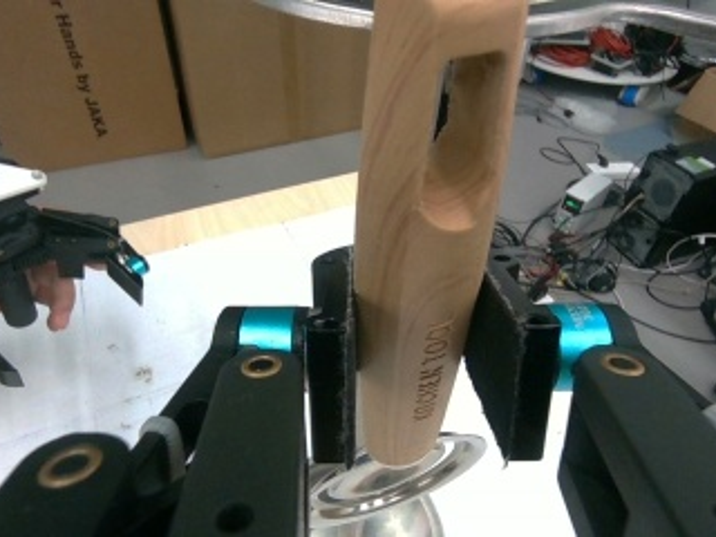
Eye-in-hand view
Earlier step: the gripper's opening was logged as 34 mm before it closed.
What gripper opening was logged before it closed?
The logged gripper opening was 34 mm.
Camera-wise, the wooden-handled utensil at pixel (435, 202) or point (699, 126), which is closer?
wooden-handled utensil at pixel (435, 202)
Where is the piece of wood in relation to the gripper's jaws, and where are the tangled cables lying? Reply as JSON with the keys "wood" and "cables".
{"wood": "between the gripper's jaws", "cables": "on the floor"}
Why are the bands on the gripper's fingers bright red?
They're blue, not red.
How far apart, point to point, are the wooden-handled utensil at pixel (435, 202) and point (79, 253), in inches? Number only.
14.0
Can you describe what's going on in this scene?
A black gripper is holding a piece of light wood with a slot cut through it, above a white surface with a shiny metal object on it. Another gripper with a person's fingers showing is on the left. Cardboard boxes stand in the background, and cables and electronic gear are scattered on the floor to the right.
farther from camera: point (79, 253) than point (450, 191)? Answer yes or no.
yes
